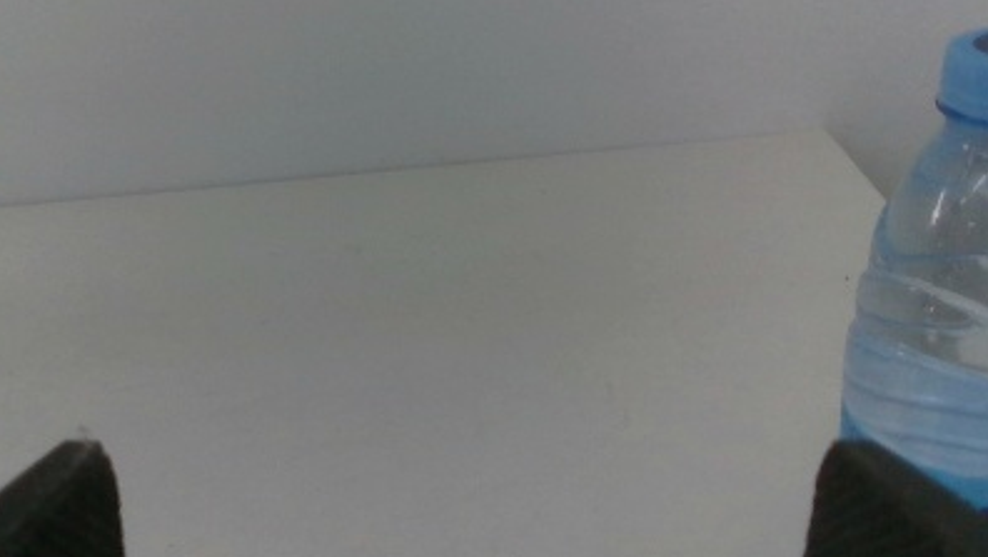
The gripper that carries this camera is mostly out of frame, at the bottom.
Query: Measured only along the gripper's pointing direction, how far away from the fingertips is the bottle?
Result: around 14.2 centimeters
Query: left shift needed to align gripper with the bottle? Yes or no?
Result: no
